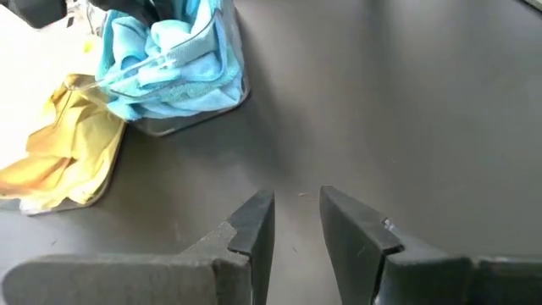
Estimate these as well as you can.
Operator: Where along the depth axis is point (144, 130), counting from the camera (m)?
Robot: about 0.341 m
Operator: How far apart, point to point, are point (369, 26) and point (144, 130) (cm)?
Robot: about 30.0 cm
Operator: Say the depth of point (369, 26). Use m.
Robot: about 0.319 m
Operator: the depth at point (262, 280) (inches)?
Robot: about 3.0 in
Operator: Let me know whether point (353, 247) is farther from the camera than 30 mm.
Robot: yes
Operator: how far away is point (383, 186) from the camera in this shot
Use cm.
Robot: about 22.6 cm
